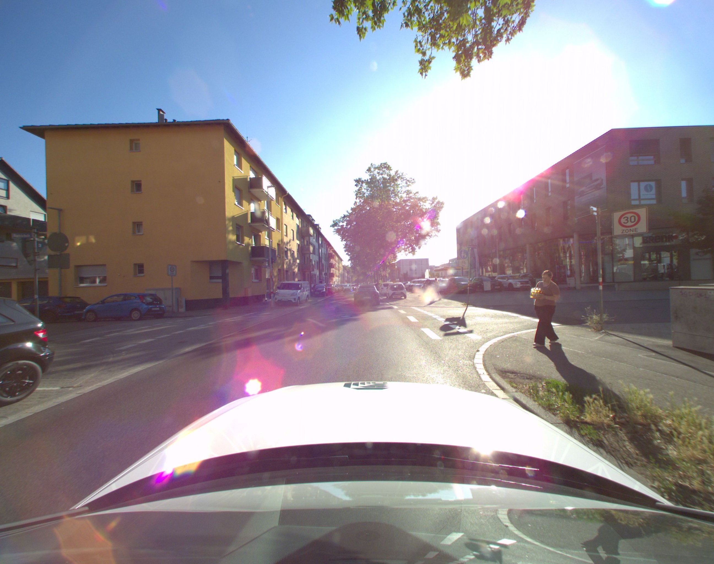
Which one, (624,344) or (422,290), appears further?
(422,290)

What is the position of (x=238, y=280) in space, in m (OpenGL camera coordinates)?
(-9.28, -0.03, -20.01)

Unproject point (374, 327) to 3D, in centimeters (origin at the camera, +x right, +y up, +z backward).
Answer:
(41, -152, -876)

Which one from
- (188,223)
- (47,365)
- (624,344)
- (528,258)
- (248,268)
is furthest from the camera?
(528,258)

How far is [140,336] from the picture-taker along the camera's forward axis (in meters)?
8.98

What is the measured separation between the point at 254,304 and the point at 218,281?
309 centimetres

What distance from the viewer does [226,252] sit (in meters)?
18.0

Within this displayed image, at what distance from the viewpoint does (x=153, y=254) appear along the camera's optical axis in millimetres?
18105

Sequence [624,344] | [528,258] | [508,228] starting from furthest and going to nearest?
1. [508,228]
2. [528,258]
3. [624,344]

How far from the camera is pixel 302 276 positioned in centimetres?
4055

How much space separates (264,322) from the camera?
11.5 metres

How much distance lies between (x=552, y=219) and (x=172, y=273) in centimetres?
3510

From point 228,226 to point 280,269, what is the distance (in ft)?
39.0

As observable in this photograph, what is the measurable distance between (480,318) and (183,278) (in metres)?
18.5

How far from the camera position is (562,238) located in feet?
106

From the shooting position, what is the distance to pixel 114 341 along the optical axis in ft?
27.3

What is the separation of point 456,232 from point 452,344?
180 feet

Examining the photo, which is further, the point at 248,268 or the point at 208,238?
the point at 248,268

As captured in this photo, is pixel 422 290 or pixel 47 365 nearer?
pixel 47 365

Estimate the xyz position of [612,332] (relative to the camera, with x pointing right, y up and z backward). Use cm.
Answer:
(615, -127, -657)

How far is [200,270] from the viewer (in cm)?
1847

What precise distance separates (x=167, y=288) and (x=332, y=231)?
21.6 meters

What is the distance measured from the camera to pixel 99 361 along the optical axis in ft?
19.9
